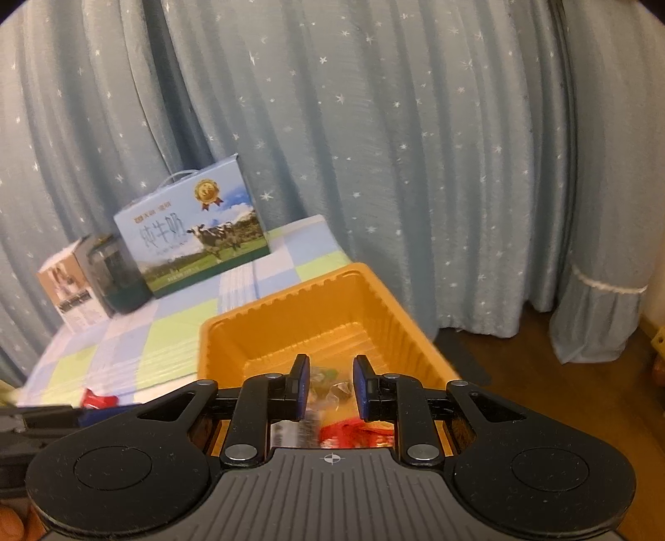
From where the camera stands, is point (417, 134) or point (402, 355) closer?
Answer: Point (402, 355).
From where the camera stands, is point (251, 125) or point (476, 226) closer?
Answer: Point (251, 125).
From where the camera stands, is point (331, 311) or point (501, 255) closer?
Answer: Point (331, 311).
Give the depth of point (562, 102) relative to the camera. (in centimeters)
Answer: 69.1 cm.
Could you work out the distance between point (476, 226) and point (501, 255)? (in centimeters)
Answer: 14.2 cm.
